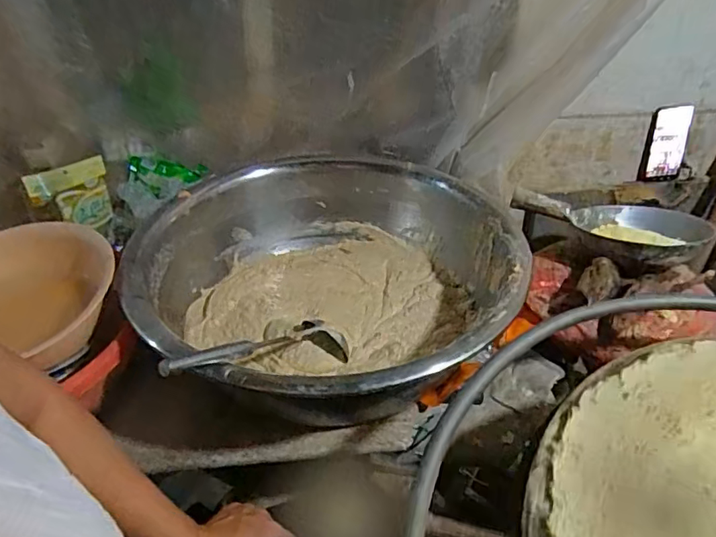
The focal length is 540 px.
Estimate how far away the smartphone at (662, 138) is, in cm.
113.1
